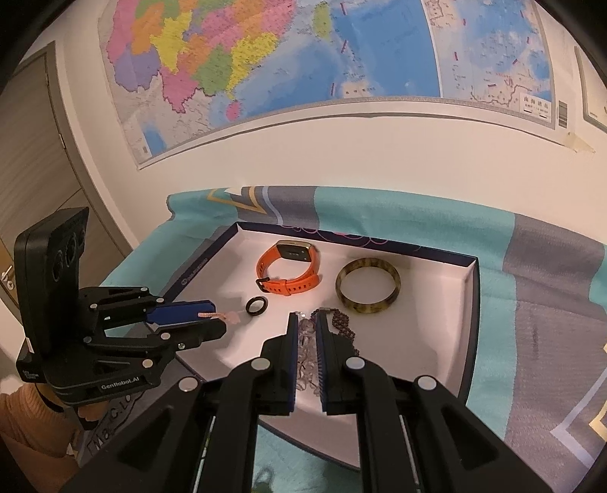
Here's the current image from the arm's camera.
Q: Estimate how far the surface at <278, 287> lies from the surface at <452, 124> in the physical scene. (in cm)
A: 24.3 cm
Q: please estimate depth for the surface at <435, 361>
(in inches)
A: 5.8 in
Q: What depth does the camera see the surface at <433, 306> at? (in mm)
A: 180 mm
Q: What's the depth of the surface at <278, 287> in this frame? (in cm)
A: 22.2 cm
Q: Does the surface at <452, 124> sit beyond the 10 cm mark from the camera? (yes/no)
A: yes
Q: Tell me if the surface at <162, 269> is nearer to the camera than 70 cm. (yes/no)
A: yes
